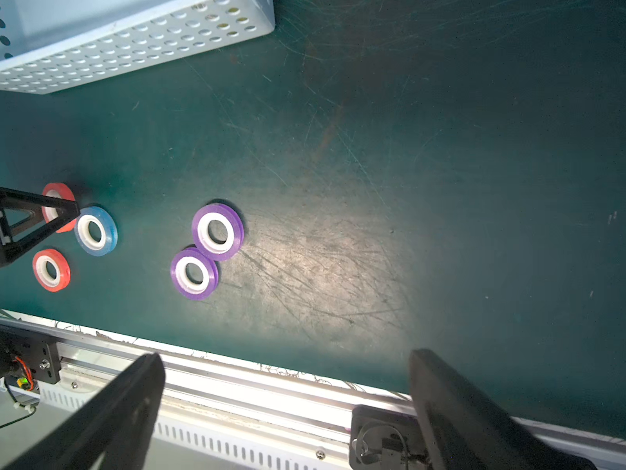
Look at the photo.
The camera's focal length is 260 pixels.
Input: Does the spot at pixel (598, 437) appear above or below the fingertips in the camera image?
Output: The spot at pixel (598, 437) appears below the fingertips in the camera image.
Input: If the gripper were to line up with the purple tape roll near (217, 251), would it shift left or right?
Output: Left, judging by the image.
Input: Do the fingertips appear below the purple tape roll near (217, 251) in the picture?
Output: Yes.
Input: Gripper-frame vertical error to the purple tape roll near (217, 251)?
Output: It's 0.053 meters down.
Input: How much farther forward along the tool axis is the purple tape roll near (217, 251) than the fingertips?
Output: That'd be 0.165 meters.
